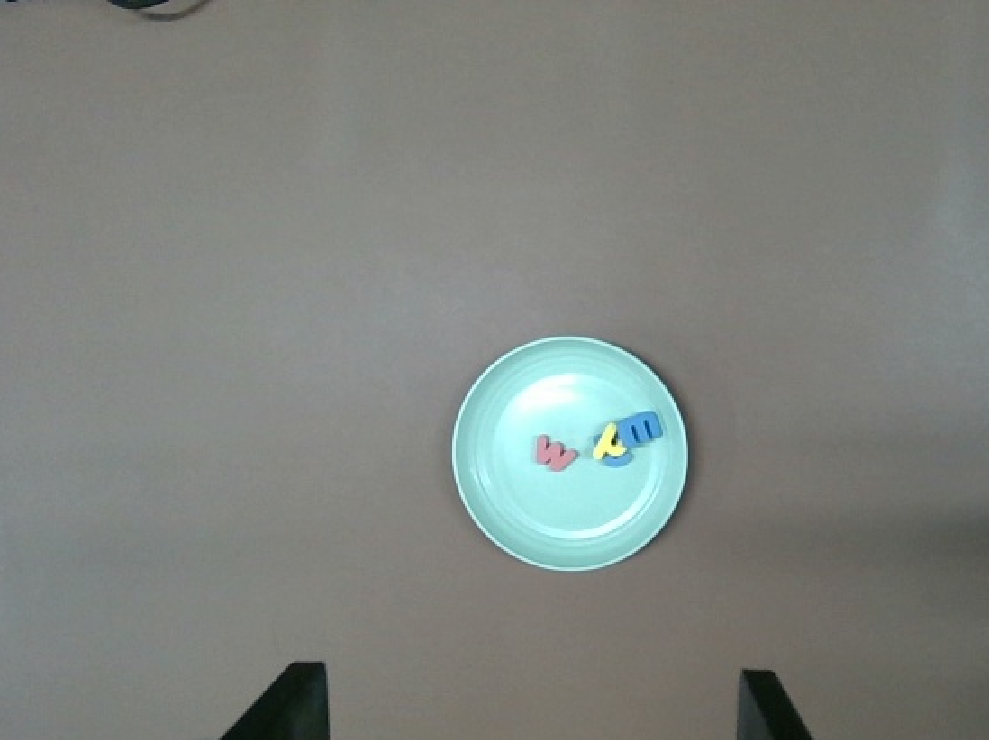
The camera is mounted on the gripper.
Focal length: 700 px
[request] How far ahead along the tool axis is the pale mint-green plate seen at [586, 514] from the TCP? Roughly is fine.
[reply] Roughly 44 centimetres.
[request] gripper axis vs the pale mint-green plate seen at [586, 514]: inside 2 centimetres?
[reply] no
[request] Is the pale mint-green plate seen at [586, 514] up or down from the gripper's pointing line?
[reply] Down.
